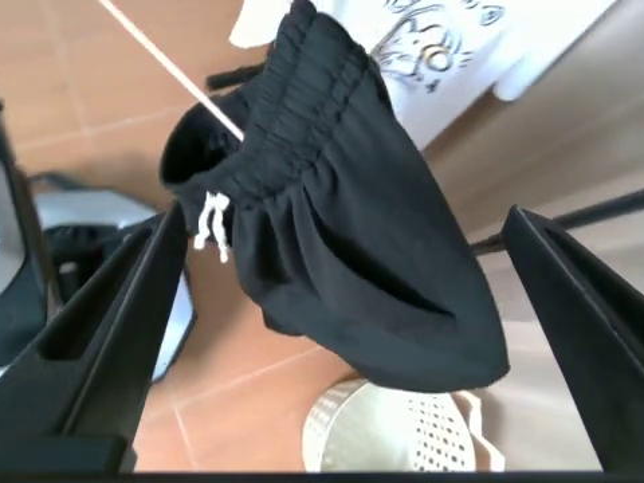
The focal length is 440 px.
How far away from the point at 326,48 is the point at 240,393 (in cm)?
114.2

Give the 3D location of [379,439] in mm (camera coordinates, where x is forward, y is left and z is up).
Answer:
(1225, -161, -559)

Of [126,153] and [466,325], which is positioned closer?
[466,325]

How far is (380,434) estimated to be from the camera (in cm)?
122.8

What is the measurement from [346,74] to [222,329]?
110.6 centimetres

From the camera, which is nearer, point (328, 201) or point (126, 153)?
point (328, 201)

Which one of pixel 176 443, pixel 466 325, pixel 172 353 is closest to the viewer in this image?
pixel 466 325

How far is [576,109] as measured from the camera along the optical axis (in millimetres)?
715

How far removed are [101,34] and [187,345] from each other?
951mm

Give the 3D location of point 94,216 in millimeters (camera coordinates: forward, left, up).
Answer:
(948, 504, 56)

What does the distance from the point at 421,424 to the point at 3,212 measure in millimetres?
1115

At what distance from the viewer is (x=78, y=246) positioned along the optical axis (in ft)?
3.104

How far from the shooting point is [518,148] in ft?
2.822

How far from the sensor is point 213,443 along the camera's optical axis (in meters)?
1.140

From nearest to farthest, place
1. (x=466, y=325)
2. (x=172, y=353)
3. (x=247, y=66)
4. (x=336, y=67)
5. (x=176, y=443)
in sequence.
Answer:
(x=336, y=67) < (x=466, y=325) < (x=172, y=353) < (x=176, y=443) < (x=247, y=66)

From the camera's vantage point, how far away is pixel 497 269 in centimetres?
108.7

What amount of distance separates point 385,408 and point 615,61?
989 millimetres

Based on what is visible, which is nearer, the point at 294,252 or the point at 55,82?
the point at 294,252

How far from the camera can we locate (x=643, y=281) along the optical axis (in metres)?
0.687

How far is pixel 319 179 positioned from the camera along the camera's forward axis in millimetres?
200

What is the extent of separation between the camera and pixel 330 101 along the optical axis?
18.4 cm

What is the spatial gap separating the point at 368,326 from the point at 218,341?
1049mm

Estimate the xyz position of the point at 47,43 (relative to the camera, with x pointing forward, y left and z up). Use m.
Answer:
(1.214, 0.786, 0.568)
